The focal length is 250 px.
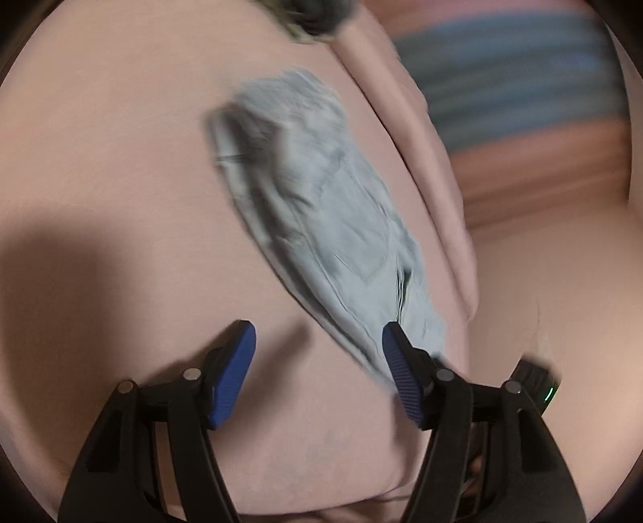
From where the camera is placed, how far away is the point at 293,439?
0.12 meters

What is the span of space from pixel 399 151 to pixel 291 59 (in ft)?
1.31

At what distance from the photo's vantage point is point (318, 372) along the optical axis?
15.2 cm

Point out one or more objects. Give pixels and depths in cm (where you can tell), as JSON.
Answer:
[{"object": "pink bed", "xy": [120, 161], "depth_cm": 7.5}, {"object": "light denim pants", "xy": [322, 209]}]

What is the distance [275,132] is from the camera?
0.13m

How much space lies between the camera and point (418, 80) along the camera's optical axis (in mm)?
896

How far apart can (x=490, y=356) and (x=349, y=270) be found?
1.28 meters

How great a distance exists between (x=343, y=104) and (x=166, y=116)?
30.0 cm

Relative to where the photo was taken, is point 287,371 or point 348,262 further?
point 348,262

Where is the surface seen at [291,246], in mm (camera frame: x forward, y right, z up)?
(144, -17, 10)

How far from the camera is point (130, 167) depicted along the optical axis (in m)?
0.08

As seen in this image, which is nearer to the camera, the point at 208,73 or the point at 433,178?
the point at 208,73

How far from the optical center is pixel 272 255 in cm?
14.2

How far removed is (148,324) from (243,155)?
0.11m

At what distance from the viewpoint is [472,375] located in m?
1.00

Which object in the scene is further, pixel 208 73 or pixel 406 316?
pixel 406 316

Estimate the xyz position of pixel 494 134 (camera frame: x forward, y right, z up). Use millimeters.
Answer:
(971, 955, 706)

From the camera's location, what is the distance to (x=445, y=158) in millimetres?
933
